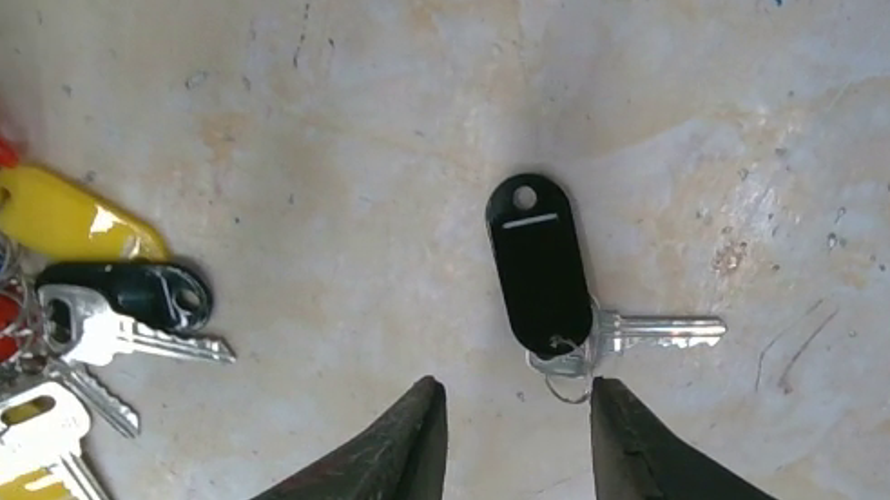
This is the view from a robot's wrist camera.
Question: If a robot used the yellow tag at (42, 212)'s position as its estimate of where the black-tagged key at (530, 212) is, which way would that estimate be off in the image, right or left?
a. right
b. left
Answer: b.

Question: Turn this picture through a half turn: is the yellow tag at (42, 212) then on the left or right of it?
a. right
b. left
Answer: a.

